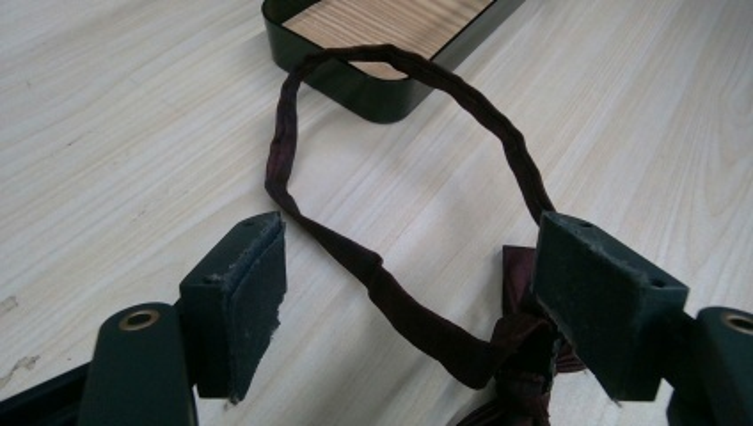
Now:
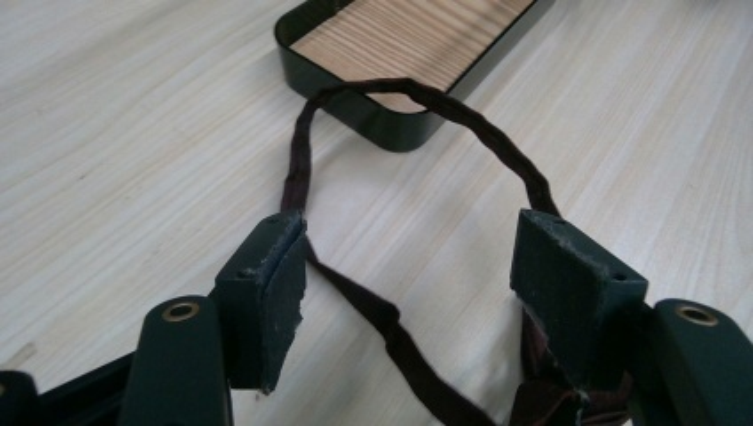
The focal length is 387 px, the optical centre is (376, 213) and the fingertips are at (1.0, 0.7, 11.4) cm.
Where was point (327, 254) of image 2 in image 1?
[313, 214]
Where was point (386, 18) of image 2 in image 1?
[370, 4]
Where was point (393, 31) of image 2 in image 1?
[377, 15]
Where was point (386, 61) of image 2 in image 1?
[370, 41]
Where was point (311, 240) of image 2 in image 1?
[297, 202]
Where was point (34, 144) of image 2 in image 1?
[23, 114]
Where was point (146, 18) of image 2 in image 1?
[138, 3]
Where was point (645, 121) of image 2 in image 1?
[618, 99]
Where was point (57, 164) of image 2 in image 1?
[46, 131]
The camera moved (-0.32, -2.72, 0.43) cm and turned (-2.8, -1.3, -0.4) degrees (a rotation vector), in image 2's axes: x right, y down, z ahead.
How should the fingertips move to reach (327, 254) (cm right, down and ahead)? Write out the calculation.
Same point in image 1: (313, 214)
Lens distortion: small
With the camera's turn undone = (313, 214) rotated by (2.8, 1.3, 0.4) degrees = (322, 195)
Shift in y = 195 - 254 = -59 px
Pixels from centre = 195 - 213 = -18 px
Depth = (focal length * move down - pixels from centre * move ahead) / shift = (387 * (-2.72) - (-18) * 0.43) / (-59) = (-1052.64 - (-7.74)) / (-59) = -1044.9 / (-59) = 17.7 cm
Right of the camera = (x - centre x) * depth / focal length = (327 - 376) * 17.7 / 387 = -2.2 cm
Down from the camera = (y - centre y) * depth / focal length = (254 - 213) * 17.7 / 387 = 1.9 cm
Offset = (right, down, depth) - fingertips = (-2.2, 1.9, 17.7) - (1.0, 0.7, 11.4) = (-3.2, 1.2, 6.3) cm
Between the fingers? no
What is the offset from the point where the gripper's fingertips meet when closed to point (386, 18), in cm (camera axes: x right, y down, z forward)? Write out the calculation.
Same point in image 1: (370, 4)
Lens distortion: small
With the camera's turn undone = (370, 4) rotated by (2.8, 1.3, 0.4) degrees = (380, -21)
Shift in y = -21 - 18 = -39 px
Pixels from centre = -21 - 213 = -234 px
Depth = (focal length * move down - pixels from centre * move ahead) / shift = (387 * (-2.72) - (-234) * 0.43) / (-39) = (-1052.64 - (-100.62)) / (-39) = -952.02 / (-39) = 24.4 cm
Right of the camera = (x - centre x) * depth / focal length = (386 - 376) * 24.4 / 387 = 0.6 cm
Down from the camera = (y - centre y) * depth / focal length = (18 - 213) * 24.4 / 387 = -12.3 cm
Offset = (right, down, depth) - fingertips = (0.6, -12.3, 24.4) - (1.0, 0.7, 11.4) = (-0.4, -13.0, 13.0) cm
Between the fingers? no
